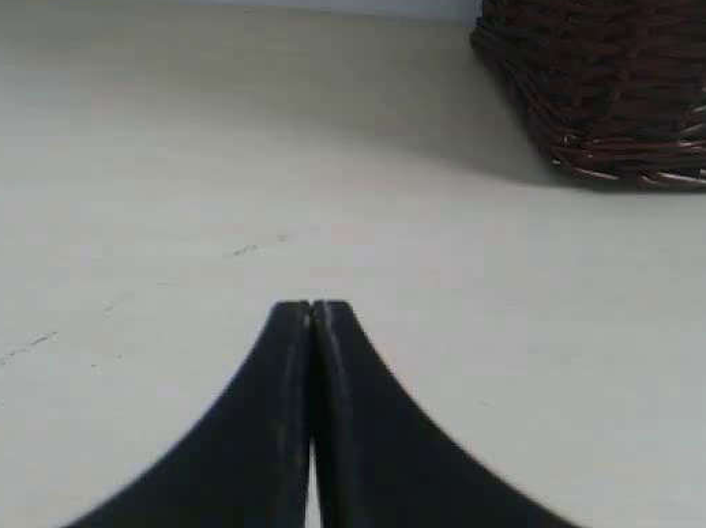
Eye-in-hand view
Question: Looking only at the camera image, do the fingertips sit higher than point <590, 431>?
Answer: yes

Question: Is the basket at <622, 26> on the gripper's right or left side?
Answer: right

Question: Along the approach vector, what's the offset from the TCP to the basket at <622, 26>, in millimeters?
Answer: 310 mm

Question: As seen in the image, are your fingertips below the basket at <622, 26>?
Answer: yes

